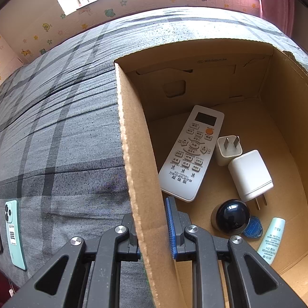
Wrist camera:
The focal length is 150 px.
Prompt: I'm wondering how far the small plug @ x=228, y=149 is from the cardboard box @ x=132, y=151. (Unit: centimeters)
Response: 11.6 cm

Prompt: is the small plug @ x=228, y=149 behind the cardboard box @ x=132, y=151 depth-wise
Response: Yep

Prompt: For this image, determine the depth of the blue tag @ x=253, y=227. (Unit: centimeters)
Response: 12.5 cm

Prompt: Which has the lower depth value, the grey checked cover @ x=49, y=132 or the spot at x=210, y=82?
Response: The spot at x=210, y=82

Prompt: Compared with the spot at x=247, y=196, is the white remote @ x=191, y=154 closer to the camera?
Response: Nope

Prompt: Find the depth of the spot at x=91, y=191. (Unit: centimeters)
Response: 18.6 cm

